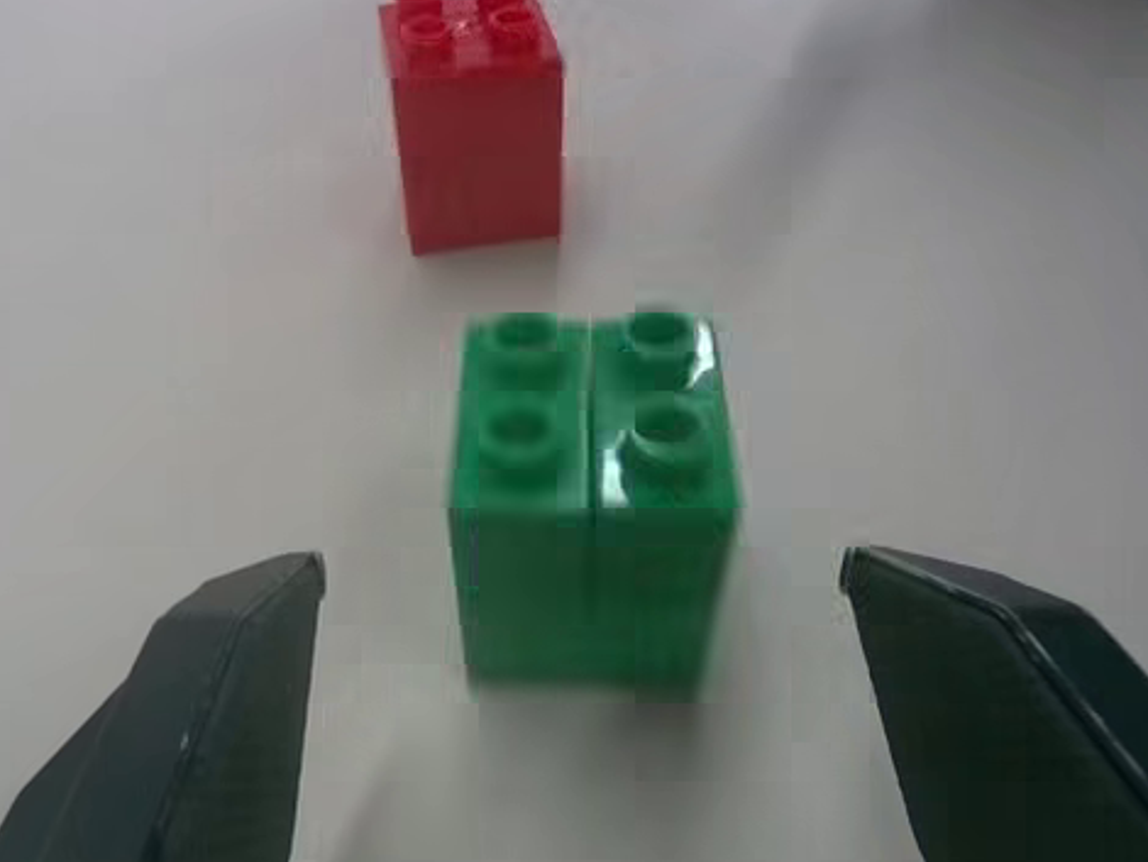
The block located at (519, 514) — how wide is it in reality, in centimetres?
About 1.4 cm.
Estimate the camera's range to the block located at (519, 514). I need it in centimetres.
9.9 cm.
